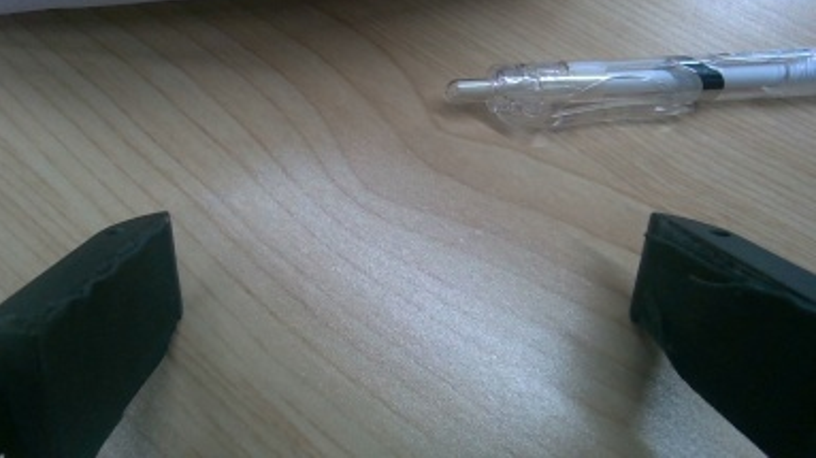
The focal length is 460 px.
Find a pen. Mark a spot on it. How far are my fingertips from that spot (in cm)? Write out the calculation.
Where the fingertips would meet: pixel (399, 237), depth ≈ 11.2 cm
Pen: pixel (544, 94), depth ≈ 11.1 cm
Forward = object depth - fingertip depth = 11.1 - 11.2 = -0.1 cm
Right of the fingertips ≈ 3.5 cm
Down from the fingertips ≈ -3.5 cm
Total distance = √(forward² + right² + down²) = √((-0.1)² + 3.5² + (-3.5)²) = 5.0 cm
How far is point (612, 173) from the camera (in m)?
0.110
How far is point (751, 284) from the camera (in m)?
0.062
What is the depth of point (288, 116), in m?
0.117
